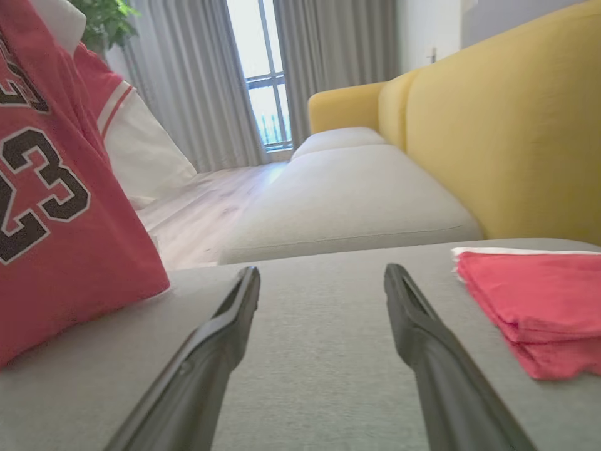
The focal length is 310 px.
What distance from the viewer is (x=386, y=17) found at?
3.182 metres

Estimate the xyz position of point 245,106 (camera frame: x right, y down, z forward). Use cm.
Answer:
(-63.0, -135.5, 369.1)

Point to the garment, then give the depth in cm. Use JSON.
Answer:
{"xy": [36, 188], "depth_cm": 29.0}

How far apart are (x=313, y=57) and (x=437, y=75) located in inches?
108.65

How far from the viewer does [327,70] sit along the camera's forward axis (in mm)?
3429

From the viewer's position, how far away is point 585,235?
487 mm

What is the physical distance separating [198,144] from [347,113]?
2.046m

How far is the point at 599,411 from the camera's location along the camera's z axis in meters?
0.172

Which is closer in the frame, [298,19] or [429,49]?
[429,49]

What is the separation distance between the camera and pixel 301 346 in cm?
26.6

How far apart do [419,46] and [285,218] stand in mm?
2342

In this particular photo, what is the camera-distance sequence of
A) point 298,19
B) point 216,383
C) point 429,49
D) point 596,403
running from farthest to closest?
1. point 298,19
2. point 429,49
3. point 596,403
4. point 216,383

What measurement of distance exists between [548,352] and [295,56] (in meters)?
3.751

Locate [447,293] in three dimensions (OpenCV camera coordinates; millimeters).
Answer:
(153, 70, 308)

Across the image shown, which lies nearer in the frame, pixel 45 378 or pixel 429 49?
pixel 45 378

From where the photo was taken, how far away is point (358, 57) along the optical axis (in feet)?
10.952

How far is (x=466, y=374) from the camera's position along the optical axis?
61 millimetres

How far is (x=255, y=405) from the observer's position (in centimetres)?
21.9
